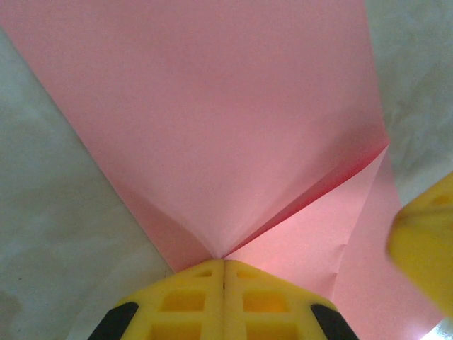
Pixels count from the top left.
From the end effector fingertips to the paper at (212, 120) it is 0.051m.
